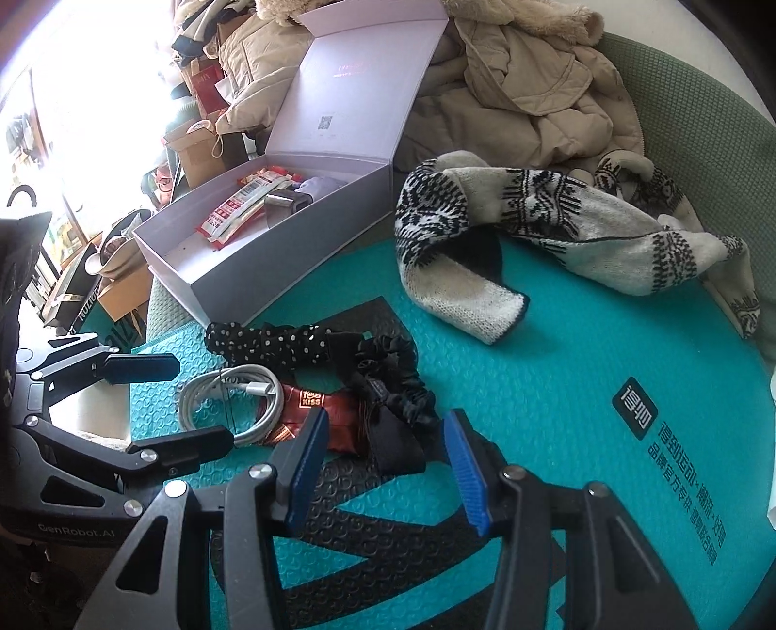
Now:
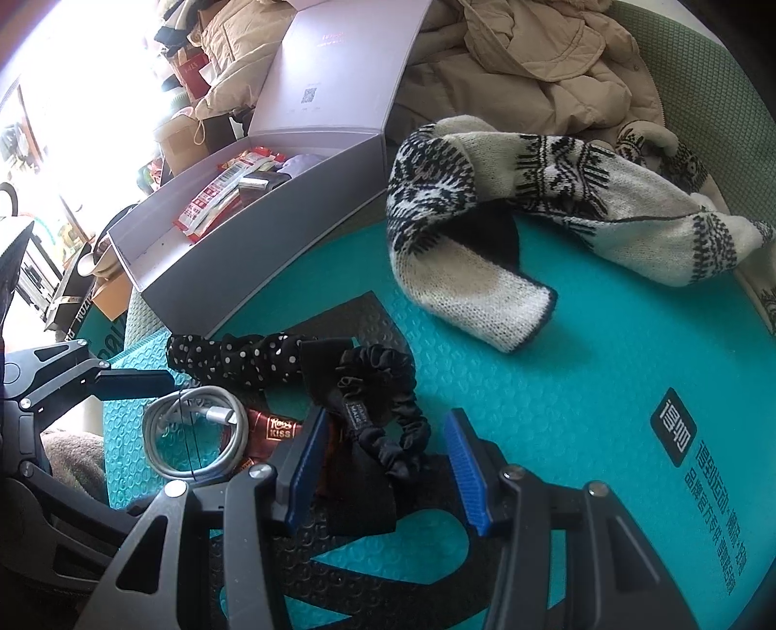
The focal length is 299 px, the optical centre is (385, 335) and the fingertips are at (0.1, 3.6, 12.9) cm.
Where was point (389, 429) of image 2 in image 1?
[404, 396]
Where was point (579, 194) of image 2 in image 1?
[554, 220]
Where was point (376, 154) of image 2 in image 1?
[384, 181]
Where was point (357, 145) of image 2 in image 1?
[370, 174]
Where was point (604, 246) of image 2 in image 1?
[573, 263]
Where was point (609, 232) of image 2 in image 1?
[577, 251]
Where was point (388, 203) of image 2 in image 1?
[397, 225]
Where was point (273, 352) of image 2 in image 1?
[306, 337]
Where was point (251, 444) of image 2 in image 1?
[285, 413]
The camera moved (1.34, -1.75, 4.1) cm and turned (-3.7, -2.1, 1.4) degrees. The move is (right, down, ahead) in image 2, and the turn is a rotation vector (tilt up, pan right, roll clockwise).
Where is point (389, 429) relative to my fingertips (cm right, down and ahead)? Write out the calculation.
In image 1: (404, 396)
Lens distortion: small
Without the rotation = (404, 396) rotated by (3.7, 2.1, -1.4) degrees = (416, 376)
Shift in y = 376 − 429 = -53 px
Pixels from centre = 376 − 335 = 41 px
Depth = (focal length × move down − pixels from centre × move ahead) ÷ shift = (299 × (-1.75) − 41 × 4.1) ÷ (-53) = (-523.25 − 168.1) ÷ (-53) = -691.35 ÷ (-53) = 13.0 cm
Right of the camera = (x − centre x) × depth ÷ focal length = (389 − 385) × 13.0 ÷ 299 = 0.2 cm
Down from the camera = (y − centre y) × depth ÷ focal length = (429 − 335) × 13.0 ÷ 299 = 4.1 cm
Offset = (right, down, depth) − fingertips = (0.2, 4.1, 13.0) − (0.1, 3.6, 12.9) = (0.1, 0.5, 0.1) cm
Between the fingers? yes
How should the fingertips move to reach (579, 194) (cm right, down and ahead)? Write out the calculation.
In image 1: (554, 220)
Lens distortion: too large to triangulate
Estimated depth ≈ 16.7 cm
Right of the camera ≈ 14.2 cm
Down from the camera ≈ -10.3 cm
Offset = (right, down, depth) − fingertips = (14.2, -10.3, 16.7) − (0.1, 3.6, 12.9) = (14.1, -13.9, 3.8) cm
Between the fingers? no
